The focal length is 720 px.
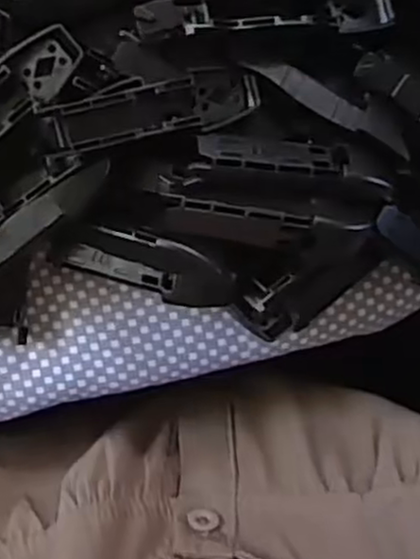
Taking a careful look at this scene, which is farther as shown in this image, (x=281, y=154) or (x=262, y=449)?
(x=262, y=449)

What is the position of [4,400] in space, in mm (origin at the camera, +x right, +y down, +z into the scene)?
(-78, 46, 268)

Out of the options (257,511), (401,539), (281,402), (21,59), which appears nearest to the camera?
(21,59)

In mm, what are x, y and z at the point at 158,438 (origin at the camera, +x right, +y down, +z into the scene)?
(-23, 69, 311)

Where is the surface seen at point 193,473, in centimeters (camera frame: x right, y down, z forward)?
(-0.7, 8.2, 30.4)

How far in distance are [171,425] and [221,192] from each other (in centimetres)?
13.5

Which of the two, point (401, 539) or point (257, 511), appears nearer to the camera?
point (401, 539)

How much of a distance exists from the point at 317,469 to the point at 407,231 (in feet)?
0.354

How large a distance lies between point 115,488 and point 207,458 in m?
0.045

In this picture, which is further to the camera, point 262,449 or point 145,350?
point 262,449

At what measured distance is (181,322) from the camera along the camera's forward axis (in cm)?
27.0

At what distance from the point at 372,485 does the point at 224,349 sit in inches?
3.08

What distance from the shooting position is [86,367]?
269 mm

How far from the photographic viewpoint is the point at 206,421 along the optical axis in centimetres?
32.0

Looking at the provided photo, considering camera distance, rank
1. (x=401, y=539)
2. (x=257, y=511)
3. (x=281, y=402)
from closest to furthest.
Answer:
(x=401, y=539) → (x=257, y=511) → (x=281, y=402)

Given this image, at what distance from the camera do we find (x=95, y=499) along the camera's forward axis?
274 mm

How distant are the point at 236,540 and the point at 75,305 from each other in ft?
0.362

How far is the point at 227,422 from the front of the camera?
0.319m

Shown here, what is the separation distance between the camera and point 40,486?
0.976ft

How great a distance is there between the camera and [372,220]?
0.235 metres

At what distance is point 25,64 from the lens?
215 millimetres

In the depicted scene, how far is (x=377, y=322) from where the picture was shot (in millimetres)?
286
